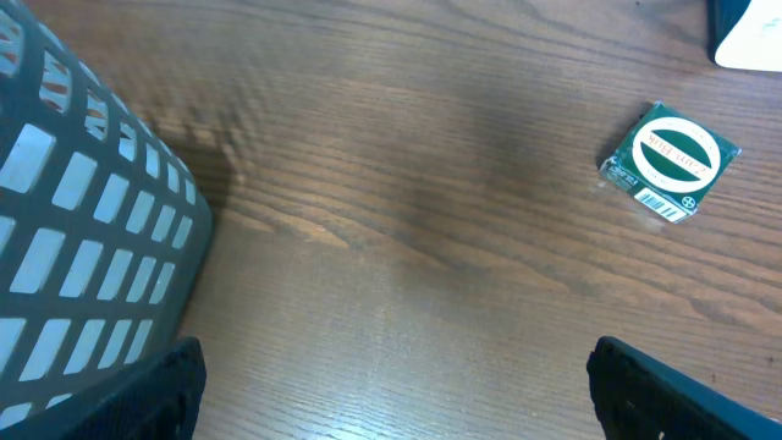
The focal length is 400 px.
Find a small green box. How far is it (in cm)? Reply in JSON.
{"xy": [672, 158], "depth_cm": 27.3}
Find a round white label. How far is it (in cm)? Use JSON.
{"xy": [675, 124], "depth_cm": 27.9}
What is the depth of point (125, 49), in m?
0.379
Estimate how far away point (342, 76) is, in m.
0.348
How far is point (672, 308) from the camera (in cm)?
26.9
